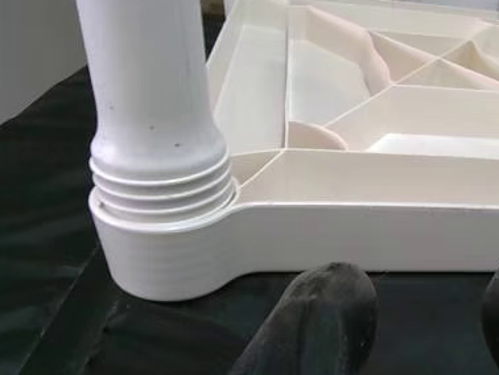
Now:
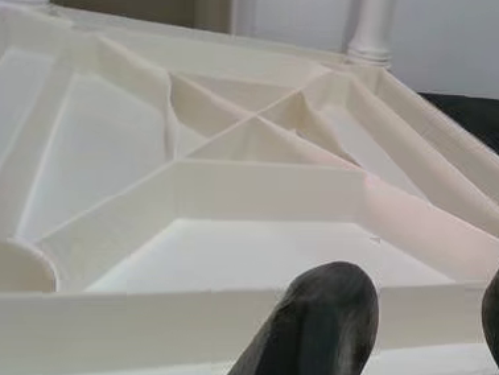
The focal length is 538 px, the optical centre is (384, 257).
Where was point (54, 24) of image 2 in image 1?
[276, 1]
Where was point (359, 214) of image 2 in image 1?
out of view
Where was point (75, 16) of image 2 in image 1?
out of view
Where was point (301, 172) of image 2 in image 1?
[481, 94]
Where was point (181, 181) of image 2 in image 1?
[395, 101]
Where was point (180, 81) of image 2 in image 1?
[377, 36]
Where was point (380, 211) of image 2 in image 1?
out of view
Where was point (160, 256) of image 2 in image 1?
[385, 151]
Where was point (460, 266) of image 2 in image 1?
out of view
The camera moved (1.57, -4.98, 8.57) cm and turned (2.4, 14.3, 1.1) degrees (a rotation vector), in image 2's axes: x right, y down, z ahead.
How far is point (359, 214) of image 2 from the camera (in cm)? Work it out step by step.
In image 1: out of view, so can't triangulate
Depth by eye ≈ 29.7 cm
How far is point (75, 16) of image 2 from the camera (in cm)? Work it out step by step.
In image 1: out of view, so can't triangulate
Depth by eye ≈ 45.0 cm
